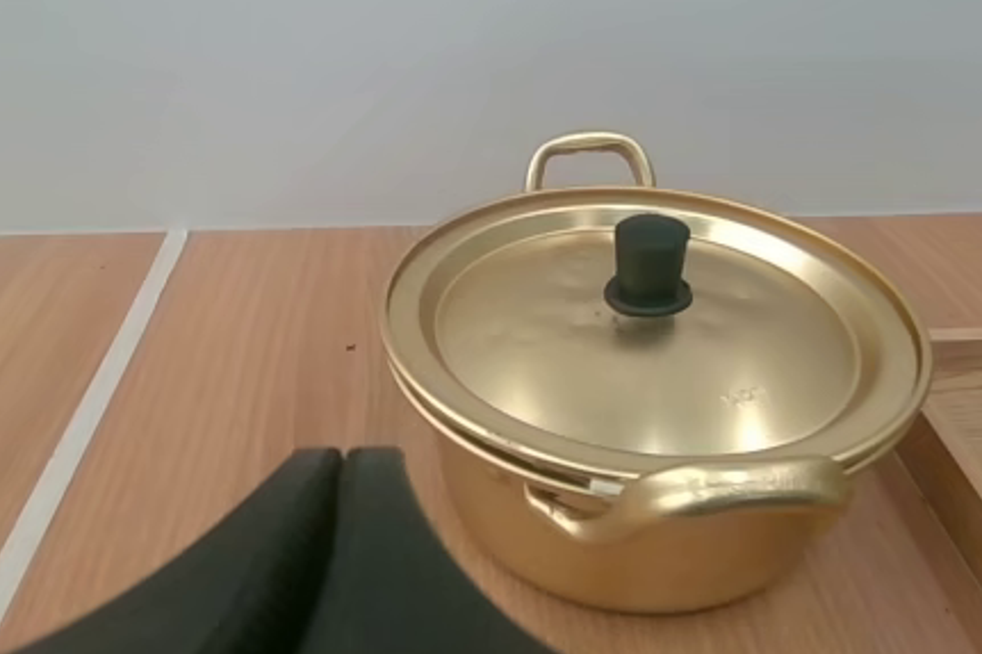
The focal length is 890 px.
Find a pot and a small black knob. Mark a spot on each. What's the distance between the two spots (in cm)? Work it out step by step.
Pot: pixel (657, 377), depth ≈ 25.1 cm
Small black knob: pixel (648, 288), depth ≈ 27.2 cm
Offset across the image ≈ 2.5 cm
Depth offset = 27.2 - 25.1 = 2.1 cm
Straight-line distance = √(offset across the image² + depth offset²) = √(2.5² + 2.1²) = 3.3 cm
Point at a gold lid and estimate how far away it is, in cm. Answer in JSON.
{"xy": [794, 356], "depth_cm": 26.3}
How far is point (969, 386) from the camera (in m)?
0.349
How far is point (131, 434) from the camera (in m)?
0.350
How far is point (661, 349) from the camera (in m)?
0.260
